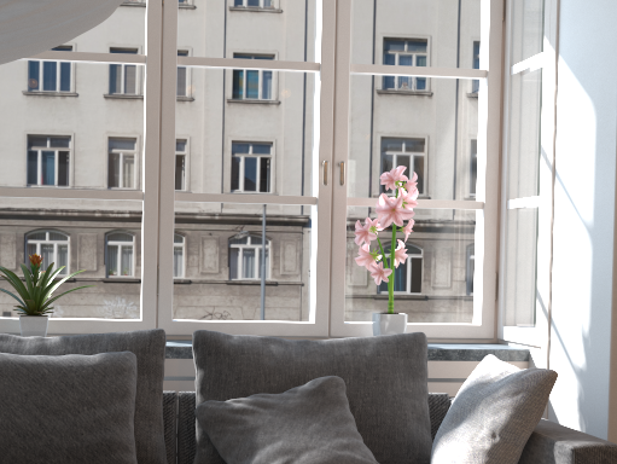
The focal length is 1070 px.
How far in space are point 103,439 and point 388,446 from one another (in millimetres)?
948

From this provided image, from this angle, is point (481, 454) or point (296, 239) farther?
point (296, 239)

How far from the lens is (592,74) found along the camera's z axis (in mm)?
3692

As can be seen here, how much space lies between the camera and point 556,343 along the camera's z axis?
3877mm

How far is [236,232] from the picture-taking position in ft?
189

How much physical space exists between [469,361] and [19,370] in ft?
5.55

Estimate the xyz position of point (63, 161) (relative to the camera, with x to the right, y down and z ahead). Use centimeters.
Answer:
(-1354, -391, 5842)

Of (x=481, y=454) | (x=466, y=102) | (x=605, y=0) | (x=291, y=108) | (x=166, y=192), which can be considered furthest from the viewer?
(x=291, y=108)

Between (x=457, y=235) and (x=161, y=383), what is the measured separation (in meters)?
50.7

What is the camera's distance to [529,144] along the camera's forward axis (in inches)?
1144

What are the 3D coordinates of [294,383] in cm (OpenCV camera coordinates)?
(-5, 50, 353)

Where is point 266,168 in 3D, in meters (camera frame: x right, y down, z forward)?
(-2.30, -3.39, 57.70)

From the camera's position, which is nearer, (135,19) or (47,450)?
(47,450)

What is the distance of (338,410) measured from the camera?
3437 mm

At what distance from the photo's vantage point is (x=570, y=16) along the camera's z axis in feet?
12.7

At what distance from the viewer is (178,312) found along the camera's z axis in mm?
57527

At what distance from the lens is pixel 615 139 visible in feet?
11.5

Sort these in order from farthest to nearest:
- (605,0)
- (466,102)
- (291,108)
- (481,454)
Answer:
(291,108) → (466,102) → (605,0) → (481,454)

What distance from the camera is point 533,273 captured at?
2868cm

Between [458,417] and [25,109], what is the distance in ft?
190

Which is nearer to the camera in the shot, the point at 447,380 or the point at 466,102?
the point at 447,380

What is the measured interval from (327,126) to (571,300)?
1.18m

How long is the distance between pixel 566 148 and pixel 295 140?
53932 millimetres
